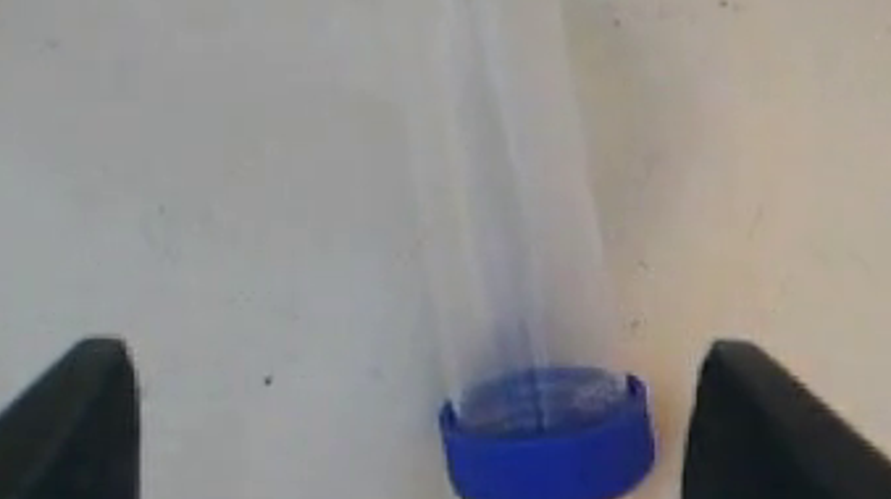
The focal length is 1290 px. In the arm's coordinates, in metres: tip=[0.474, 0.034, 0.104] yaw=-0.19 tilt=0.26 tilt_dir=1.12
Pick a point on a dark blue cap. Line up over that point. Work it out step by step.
Dark blue cap: pixel (550, 442)
Spot straight below the gripper: (376, 217)
Error right in the image ≈ 0.026 m
Error up in the image ≈ -0.031 m
Image right, in the arm's axes = (cos(yaw), sin(yaw)) = (cos(-0.19), sin(-0.19)) = (0.982, -0.189)
Image up, in the arm's axes = (-sin(yaw), cos(yaw)) = (0.189, 0.982)
Move = error right × image right + error up × image up = 0.026 × (0.982, -0.189) + (-0.031) × (0.189, 0.982) = (0.020, -0.035) m
Goal = tip + move = (0.474, 0.034) + (0.020, -0.035) = (0.494, -0.001) m
Length of the move = √(0.020² + (-0.035)²) = 0.040 m
Lined up to begin with (within 0.02 m)? 0.040 ≥ 0.02, so no
